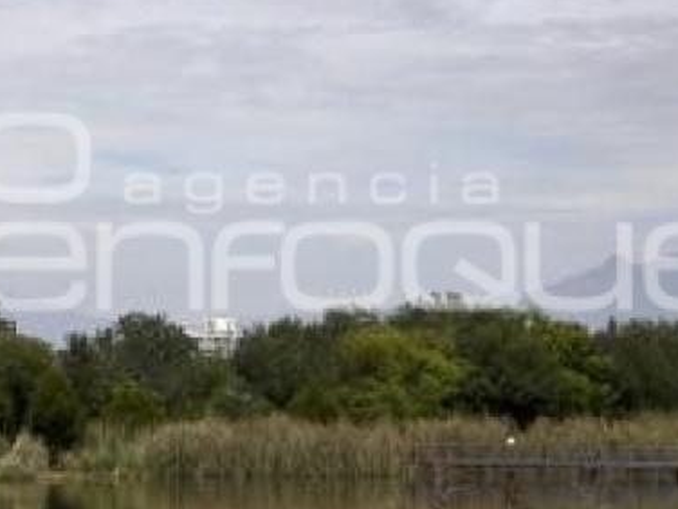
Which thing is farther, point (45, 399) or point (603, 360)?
point (603, 360)

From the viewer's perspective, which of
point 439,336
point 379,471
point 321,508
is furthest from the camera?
point 439,336

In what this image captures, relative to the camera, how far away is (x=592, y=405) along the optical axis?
56.1 meters

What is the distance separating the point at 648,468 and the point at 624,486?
7.26ft

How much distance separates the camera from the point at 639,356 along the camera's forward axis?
60.4 m

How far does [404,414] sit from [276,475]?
546cm

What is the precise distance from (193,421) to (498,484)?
7.63 m

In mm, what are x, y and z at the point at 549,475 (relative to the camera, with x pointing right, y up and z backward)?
(4511, -4759, -47474)

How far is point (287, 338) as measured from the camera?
6527cm

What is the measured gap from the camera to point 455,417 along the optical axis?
5051 cm

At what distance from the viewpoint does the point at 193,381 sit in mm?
57673

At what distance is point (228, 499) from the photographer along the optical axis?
1620 inches

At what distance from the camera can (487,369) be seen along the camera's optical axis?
5477 cm

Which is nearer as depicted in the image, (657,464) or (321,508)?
(321,508)

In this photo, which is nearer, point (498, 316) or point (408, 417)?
point (408, 417)

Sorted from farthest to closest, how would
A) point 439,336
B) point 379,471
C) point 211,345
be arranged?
point 211,345, point 439,336, point 379,471

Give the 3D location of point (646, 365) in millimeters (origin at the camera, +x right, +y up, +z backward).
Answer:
(8328, -3008, -59995)

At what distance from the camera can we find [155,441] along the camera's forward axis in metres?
47.0

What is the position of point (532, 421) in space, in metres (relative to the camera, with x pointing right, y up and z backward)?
(4.69, -4.05, -53.46)

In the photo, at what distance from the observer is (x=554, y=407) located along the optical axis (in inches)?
2158

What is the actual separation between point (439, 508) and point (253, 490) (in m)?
10.2

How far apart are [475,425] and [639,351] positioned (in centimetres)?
1285

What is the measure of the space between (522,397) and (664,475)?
6966 millimetres
